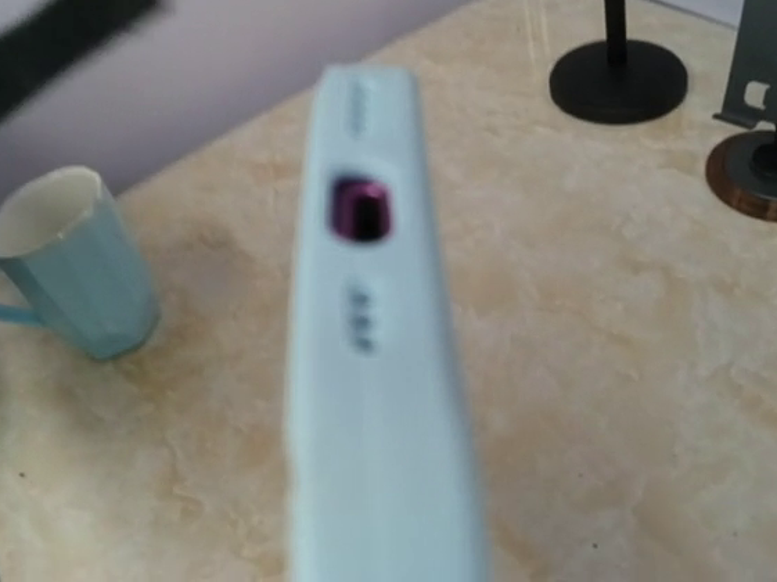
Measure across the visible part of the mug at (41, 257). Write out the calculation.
Physical size: about 12.0 cm
Opposite edges: (9, 197), (96, 358)
Apparent size = sqrt((96 - 9)^2 + (358 - 197)^2) = 183 px
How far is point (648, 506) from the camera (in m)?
0.307
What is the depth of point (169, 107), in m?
0.649
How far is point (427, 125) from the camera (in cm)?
57.6
